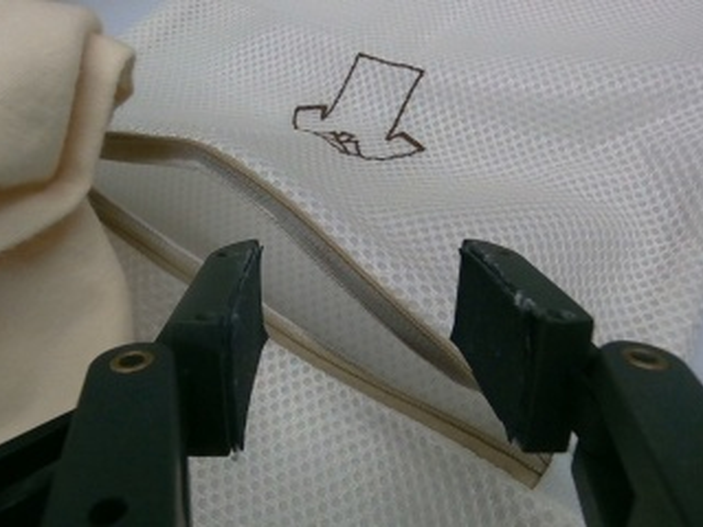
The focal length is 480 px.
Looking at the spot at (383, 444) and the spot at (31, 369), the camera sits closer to the spot at (31, 369).
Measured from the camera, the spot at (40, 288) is 4.8 inches away.
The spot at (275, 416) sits 5.9 inches from the camera.
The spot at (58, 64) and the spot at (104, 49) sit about 0.5 inches from each other.
